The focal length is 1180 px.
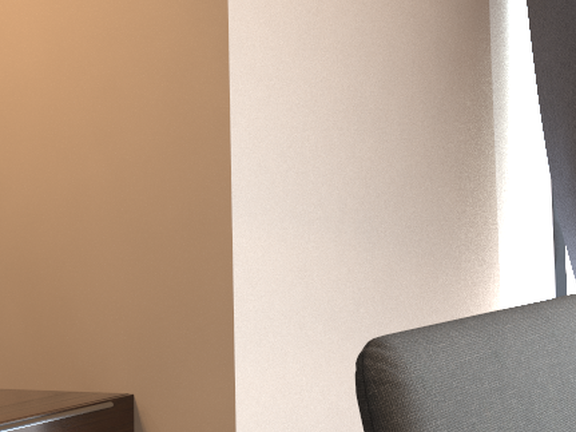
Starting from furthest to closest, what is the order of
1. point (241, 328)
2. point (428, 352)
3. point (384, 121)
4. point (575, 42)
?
1. point (575, 42)
2. point (384, 121)
3. point (241, 328)
4. point (428, 352)

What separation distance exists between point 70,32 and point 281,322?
78 centimetres

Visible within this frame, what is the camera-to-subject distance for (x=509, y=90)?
3687 mm

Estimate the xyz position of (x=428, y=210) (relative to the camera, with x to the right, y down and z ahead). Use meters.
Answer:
(0.37, -0.01, 3.18)

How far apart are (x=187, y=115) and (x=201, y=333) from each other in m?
0.44

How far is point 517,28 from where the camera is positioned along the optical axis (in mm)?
3763

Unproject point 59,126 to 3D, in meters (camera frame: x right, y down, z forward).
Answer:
(-0.48, -0.20, 2.74)

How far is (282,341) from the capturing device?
2.59m

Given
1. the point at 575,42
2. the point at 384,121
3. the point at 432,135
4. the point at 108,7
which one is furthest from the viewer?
the point at 575,42

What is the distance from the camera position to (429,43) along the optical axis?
321cm

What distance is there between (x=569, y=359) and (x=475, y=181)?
256 cm

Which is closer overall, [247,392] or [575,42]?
[247,392]

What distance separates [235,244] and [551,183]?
5.94ft

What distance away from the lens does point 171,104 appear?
2.54 metres

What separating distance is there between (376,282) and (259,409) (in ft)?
1.77

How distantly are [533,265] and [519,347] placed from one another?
3024 millimetres

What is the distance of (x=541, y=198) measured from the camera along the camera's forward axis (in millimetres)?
3893

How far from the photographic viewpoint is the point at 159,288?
257 cm

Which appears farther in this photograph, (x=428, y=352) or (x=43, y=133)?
(x=43, y=133)

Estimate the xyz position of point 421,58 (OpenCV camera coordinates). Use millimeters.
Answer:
(350, -422, 3170)

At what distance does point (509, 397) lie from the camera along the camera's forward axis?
2.68 feet

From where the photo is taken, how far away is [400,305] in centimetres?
303

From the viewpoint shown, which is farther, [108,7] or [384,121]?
[384,121]
